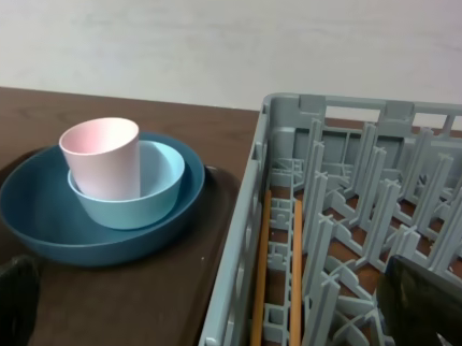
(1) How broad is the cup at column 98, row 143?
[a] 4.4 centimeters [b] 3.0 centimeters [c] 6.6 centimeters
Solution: c
